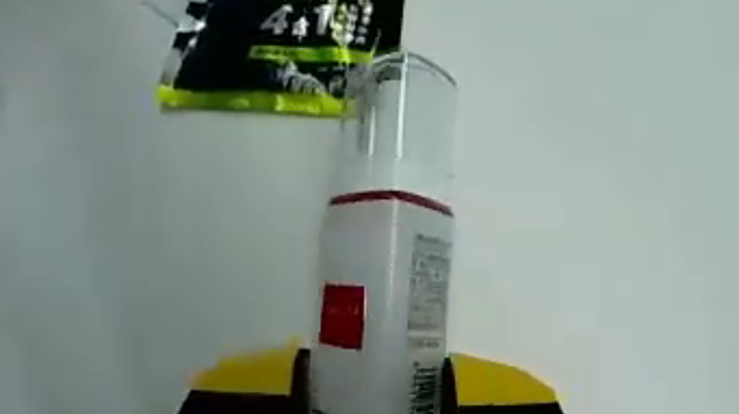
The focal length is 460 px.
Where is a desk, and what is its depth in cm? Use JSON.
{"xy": [703, 254], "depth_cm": 14.8}
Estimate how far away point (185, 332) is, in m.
0.164
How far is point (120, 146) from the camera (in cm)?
20.2
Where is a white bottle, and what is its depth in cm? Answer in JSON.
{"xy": [373, 328], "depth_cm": 9.4}
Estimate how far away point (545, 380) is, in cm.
14.2
